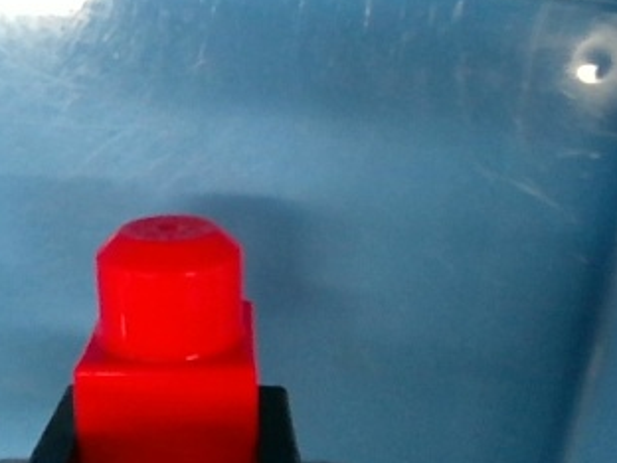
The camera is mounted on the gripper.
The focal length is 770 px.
Relative to the camera, point (137, 345) sits at a depth of 13.2 centimetres.
From the look of it, point (125, 355) is 13.3 centimetres from the camera.
In camera coordinates, point (542, 442) has a depth of 19.2 centimetres.
Of point (84, 378) and point (265, 50), the lower depth value goes to point (84, 378).
The straight-line distance between point (265, 50) and point (84, 378) is 7.5 centimetres.
Point (137, 345) and point (222, 370) are 1.5 centimetres apart.
Along the camera's viewing axis, point (125, 406) is 13.1 centimetres out.
